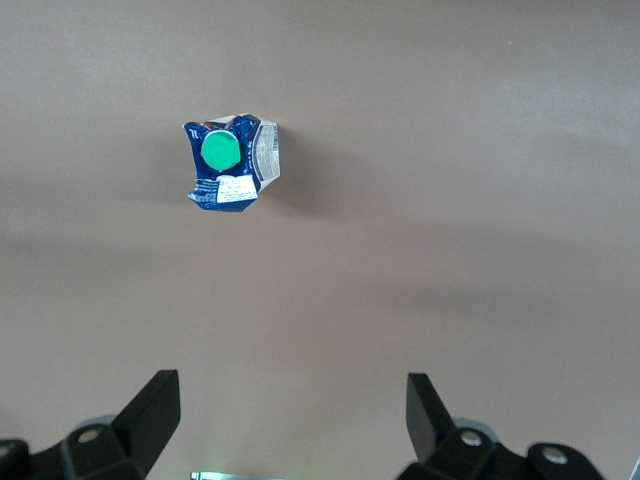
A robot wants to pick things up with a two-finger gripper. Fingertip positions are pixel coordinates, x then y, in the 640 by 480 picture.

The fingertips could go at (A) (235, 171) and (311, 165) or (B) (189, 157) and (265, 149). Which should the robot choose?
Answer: B

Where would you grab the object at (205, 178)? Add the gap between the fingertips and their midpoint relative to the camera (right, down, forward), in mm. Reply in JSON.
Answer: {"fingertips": [[192, 169], [267, 161]], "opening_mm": 71, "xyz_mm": [-87, -71, 360]}

